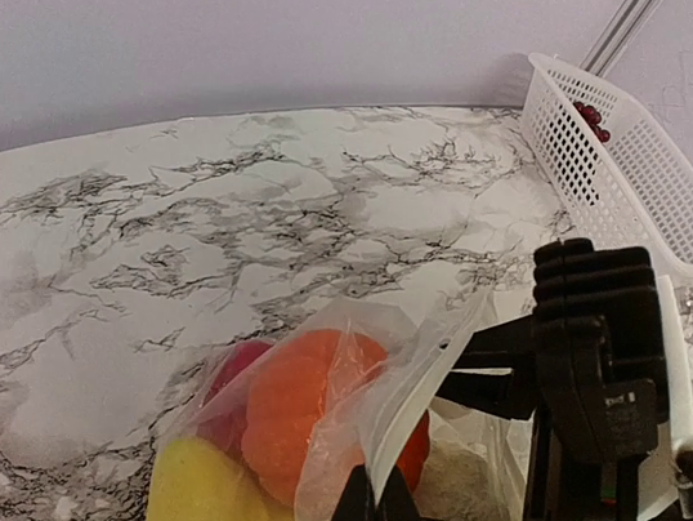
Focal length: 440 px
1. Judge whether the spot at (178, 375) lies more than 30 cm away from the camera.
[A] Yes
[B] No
[B] No
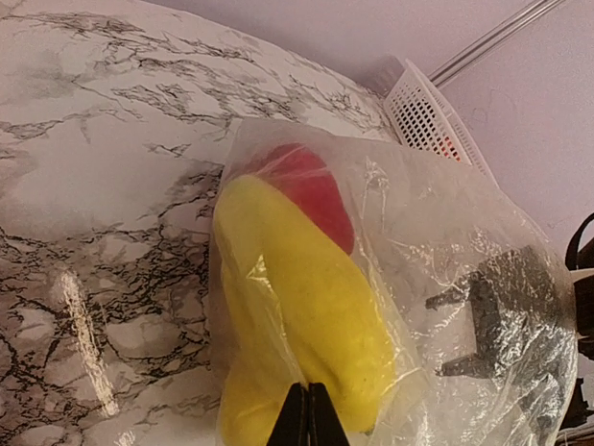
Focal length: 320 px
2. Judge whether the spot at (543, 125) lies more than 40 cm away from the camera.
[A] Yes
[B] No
[A] Yes
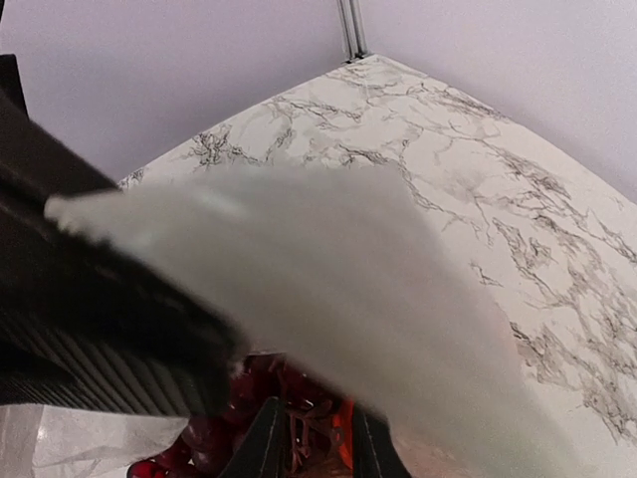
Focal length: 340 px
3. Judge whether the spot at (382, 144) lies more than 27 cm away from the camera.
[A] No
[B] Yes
[B] Yes
